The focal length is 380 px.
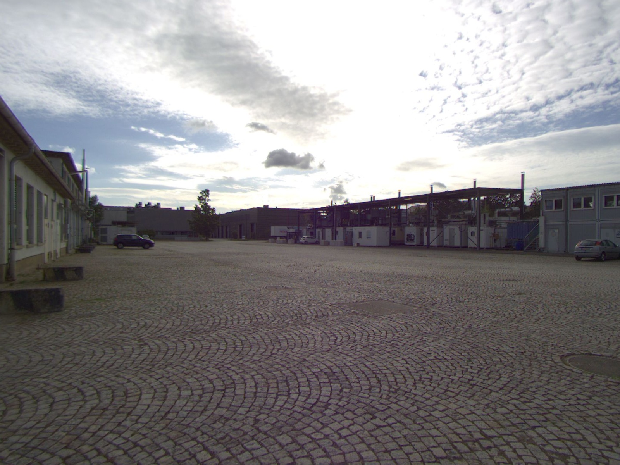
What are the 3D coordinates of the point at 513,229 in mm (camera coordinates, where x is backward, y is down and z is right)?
(-41612, -301, 22426)

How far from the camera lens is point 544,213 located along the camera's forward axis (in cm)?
3597

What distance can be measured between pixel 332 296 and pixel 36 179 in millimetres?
15227

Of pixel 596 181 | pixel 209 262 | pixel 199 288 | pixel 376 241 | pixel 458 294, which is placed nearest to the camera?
pixel 458 294

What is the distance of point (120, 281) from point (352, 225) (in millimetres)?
51267

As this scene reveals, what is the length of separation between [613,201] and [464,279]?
34.3m

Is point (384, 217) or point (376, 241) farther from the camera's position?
point (384, 217)

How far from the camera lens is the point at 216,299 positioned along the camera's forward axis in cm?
820

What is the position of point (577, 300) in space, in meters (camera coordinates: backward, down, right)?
(-8.30, 1.44, 5.92)

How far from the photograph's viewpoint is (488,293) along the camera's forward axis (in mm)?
9186

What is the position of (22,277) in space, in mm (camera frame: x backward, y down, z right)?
(-11467, 1289, -8509)

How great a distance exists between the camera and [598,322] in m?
6.39

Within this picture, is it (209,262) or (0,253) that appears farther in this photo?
(209,262)

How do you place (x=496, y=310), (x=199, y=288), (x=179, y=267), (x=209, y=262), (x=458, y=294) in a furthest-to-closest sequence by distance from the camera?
(x=209, y=262) → (x=179, y=267) → (x=199, y=288) → (x=458, y=294) → (x=496, y=310)

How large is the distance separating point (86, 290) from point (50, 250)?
15151 mm

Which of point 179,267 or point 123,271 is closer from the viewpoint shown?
point 123,271

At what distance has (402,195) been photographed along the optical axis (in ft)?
178

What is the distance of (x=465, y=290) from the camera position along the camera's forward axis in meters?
9.68

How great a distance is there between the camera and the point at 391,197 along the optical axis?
198 feet

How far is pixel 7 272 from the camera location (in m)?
11.5

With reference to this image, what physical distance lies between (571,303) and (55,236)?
26.2 m

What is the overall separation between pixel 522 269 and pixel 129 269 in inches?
606

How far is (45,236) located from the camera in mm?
19359
